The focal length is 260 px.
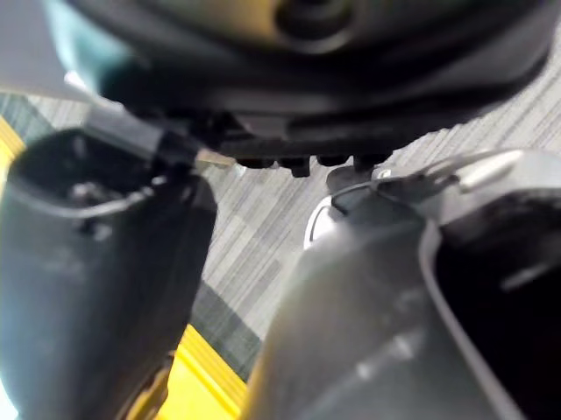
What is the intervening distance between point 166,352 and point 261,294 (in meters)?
0.684

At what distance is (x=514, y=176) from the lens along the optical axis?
7.3 cm

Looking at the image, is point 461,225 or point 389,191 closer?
point 461,225

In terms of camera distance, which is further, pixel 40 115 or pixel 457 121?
pixel 40 115

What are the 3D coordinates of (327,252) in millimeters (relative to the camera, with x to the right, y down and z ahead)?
(14, 12, 89)

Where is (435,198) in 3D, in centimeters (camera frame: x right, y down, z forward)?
(4.5, -0.5, 8.2)

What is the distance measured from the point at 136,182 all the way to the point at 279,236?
651 mm

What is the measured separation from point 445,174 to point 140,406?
0.109 m

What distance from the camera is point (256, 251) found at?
71.7cm

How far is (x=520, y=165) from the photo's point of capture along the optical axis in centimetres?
7.6

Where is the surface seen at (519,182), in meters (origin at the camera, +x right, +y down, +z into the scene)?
(0.062, -0.009, 0.071)

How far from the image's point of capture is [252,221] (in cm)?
71.2

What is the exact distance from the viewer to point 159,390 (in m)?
0.073

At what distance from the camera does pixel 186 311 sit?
6.6 cm

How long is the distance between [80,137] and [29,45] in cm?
10.0

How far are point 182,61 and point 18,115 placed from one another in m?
1.323

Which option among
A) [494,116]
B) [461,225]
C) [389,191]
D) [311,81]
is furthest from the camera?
[494,116]

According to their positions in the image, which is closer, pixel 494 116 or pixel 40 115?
pixel 494 116

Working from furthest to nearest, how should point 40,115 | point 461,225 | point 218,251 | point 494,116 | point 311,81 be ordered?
point 40,115 > point 218,251 > point 494,116 > point 461,225 > point 311,81

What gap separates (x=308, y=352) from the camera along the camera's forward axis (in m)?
0.067

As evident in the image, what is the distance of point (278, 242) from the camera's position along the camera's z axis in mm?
696

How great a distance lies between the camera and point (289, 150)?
0.073 m

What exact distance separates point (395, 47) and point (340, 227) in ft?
0.225
